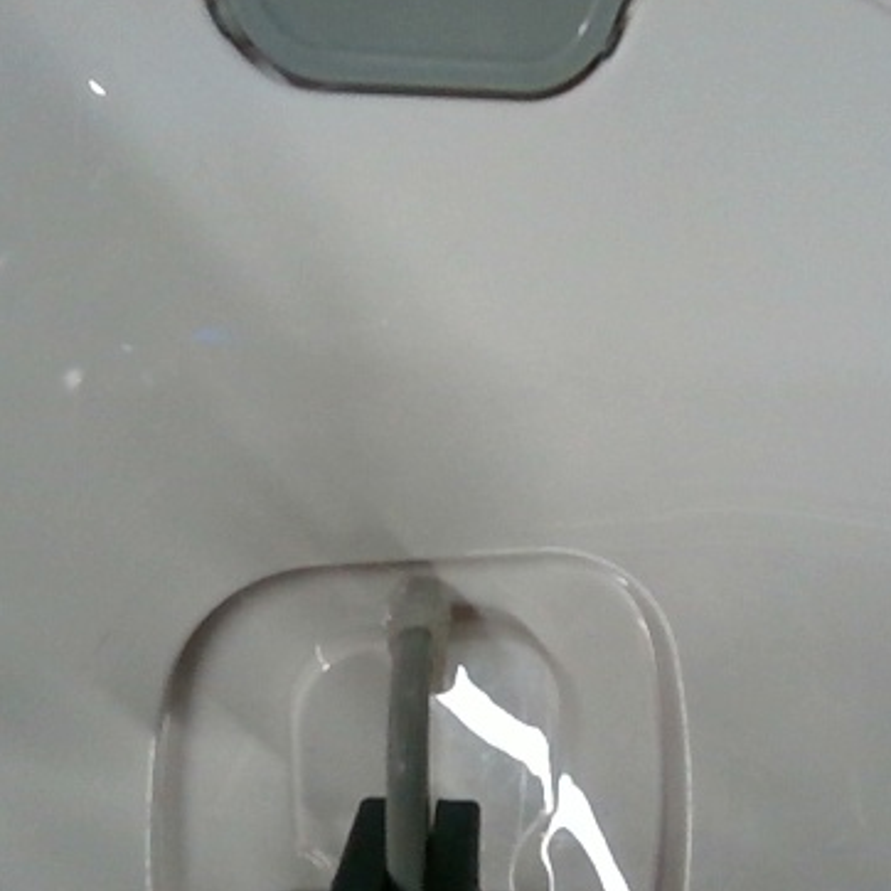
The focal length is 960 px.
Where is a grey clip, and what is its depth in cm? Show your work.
Position in the image: (449, 11)
Edge pixels: (222, 11), (619, 11)
Size in pixels = 619 - 222 = 397 px
True size ~ 6.8 cm
Depth = focal length * true size / size in pixels = 960 * 6.8 / 397 = 16.4 cm
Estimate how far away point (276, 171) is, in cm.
17.2
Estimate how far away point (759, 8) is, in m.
0.176
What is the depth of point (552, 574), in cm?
21.0
